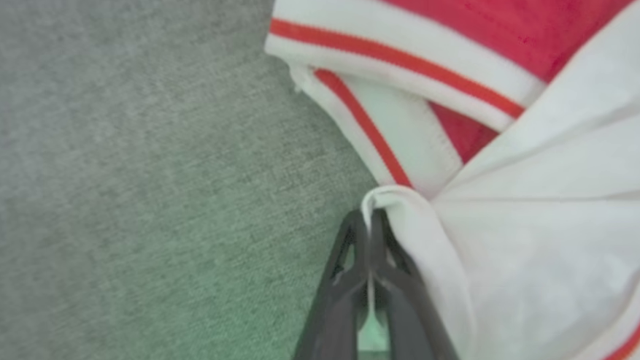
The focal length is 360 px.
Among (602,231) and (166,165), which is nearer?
(602,231)

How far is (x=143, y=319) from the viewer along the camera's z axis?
0.113 meters

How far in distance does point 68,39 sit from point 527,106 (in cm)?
12.4

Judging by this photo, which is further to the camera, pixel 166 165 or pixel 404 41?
pixel 166 165

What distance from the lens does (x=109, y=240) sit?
0.112 meters

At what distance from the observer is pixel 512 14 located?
77 mm

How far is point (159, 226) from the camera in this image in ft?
0.354

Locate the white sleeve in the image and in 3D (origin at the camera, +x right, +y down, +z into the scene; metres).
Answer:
[606, 154], at (0.067, -0.006, 0.074)

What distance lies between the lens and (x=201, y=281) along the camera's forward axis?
0.107 m

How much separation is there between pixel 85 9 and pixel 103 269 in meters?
0.073

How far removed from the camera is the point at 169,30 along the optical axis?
101 mm

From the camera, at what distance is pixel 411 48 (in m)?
0.078

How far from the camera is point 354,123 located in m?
0.088

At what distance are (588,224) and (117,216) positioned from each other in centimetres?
12.5

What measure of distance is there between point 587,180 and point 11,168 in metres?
0.158

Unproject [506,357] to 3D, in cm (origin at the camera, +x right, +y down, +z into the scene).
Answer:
(4.9, 4.7, 9.0)

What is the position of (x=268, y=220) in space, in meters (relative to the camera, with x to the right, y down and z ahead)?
(-0.013, 0.011, 0.101)
